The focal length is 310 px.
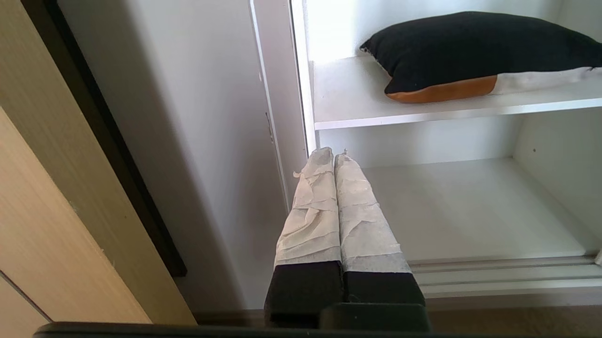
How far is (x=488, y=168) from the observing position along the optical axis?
105.8 cm

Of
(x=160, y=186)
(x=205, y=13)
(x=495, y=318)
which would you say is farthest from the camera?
(x=495, y=318)

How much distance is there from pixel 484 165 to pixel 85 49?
45.26 inches

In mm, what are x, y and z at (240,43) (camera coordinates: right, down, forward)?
(-72, -148, 348)

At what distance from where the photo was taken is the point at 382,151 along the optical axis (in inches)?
43.12

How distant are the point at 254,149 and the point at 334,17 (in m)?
0.65

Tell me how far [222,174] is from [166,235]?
0.19 metres

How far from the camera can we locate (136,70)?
1.215 ft

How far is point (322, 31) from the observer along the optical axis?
0.91m

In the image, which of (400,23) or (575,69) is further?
(400,23)

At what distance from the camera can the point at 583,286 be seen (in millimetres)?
787

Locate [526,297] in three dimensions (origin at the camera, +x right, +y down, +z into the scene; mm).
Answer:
(602, 340, 818)

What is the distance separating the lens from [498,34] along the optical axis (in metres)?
0.65

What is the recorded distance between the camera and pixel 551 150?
841mm

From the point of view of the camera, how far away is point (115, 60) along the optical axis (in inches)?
14.34

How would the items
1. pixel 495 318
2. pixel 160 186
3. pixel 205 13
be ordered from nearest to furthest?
pixel 205 13 → pixel 160 186 → pixel 495 318

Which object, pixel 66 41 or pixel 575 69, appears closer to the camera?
pixel 66 41

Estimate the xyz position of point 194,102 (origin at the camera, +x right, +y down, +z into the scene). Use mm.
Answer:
(-140, -91, 394)

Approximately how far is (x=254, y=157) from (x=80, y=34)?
0.25m

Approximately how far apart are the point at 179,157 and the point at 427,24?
66.1cm

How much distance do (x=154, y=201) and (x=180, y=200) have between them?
0.148 ft

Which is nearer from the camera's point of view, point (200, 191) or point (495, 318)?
point (200, 191)

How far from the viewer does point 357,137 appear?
41.62 inches
